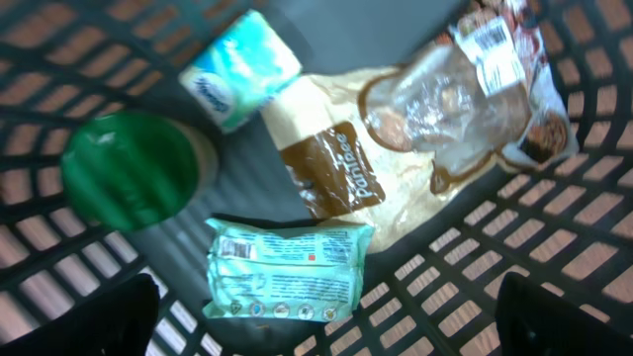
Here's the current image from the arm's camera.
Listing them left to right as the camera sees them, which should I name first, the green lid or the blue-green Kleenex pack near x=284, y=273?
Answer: the green lid
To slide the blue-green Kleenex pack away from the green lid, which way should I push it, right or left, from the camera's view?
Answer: right
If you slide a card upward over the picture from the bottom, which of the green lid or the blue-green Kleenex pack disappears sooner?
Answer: the blue-green Kleenex pack
